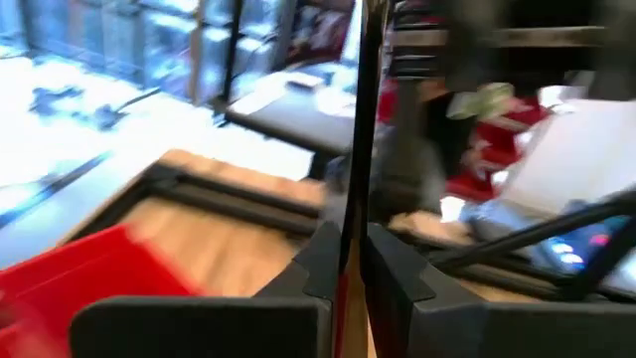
Q1. I'd like to know which is nearer the camera: pixel column 227, row 293 or pixel column 67, row 98.
A1. pixel column 227, row 293

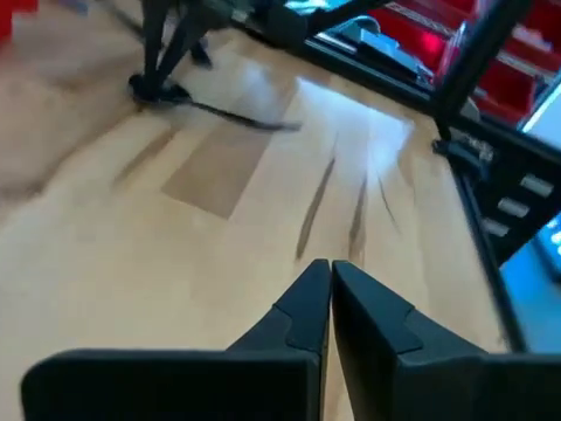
Q2. I'd like to know which is nearer the camera: pixel column 115, row 129 or pixel column 323, row 301.
A2. pixel column 323, row 301

